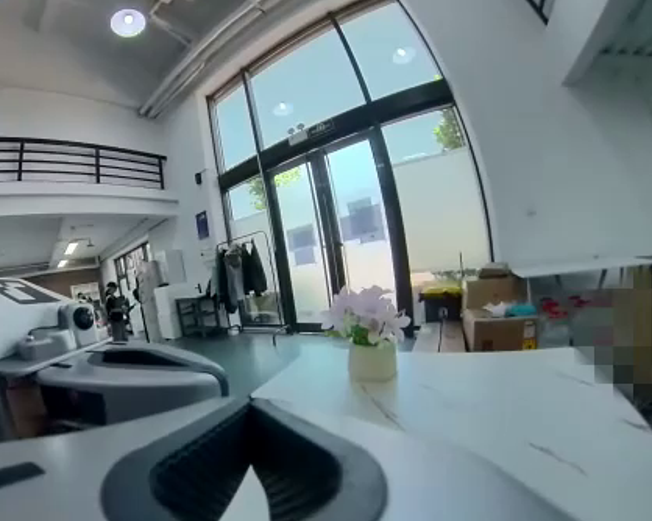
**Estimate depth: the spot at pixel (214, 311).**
3.160 metres

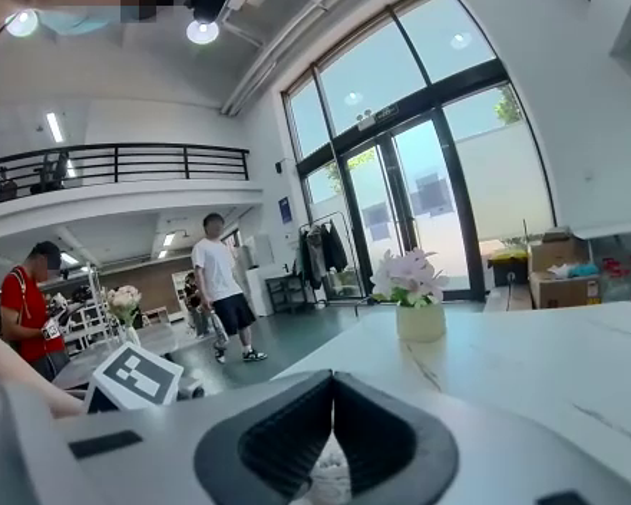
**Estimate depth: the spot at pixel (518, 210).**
1.676 metres

